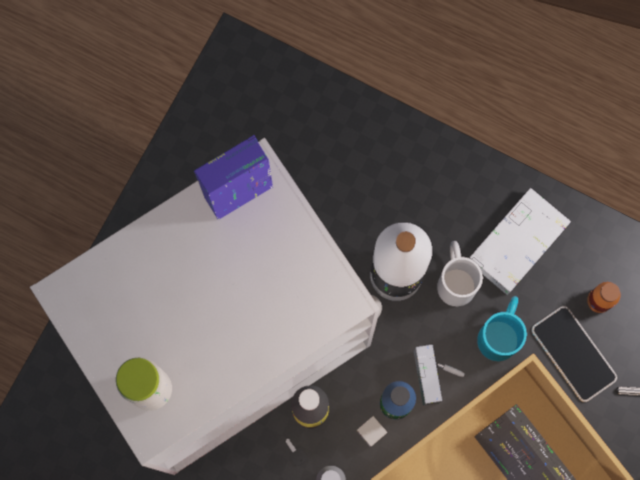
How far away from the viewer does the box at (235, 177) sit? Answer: 1.90 meters
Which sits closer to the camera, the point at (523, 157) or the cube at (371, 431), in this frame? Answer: The cube at (371, 431)
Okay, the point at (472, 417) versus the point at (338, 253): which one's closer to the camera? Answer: The point at (338, 253)
